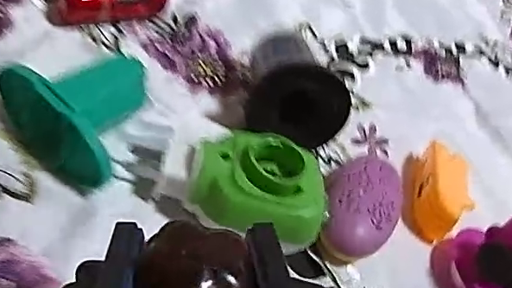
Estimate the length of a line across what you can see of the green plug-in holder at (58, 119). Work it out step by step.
Actual size ≈ 5.0 cm
Opposite edges: (70, 75), (80, 187)
Size in the image = √((80 - 70)² + (187 - 75)²) = 112 px
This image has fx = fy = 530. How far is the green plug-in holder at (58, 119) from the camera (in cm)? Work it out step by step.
Depth = focal length · actual size / size in the image = 530 · 5.0 / 112 = 23.7 cm
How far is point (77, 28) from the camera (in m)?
0.321
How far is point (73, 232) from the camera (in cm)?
21.6
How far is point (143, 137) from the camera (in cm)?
26.8
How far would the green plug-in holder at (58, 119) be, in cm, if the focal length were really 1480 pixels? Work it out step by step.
Depth = focal length · actual size / size in the image = 1480 · 5.0 / 112 = 66.1 cm
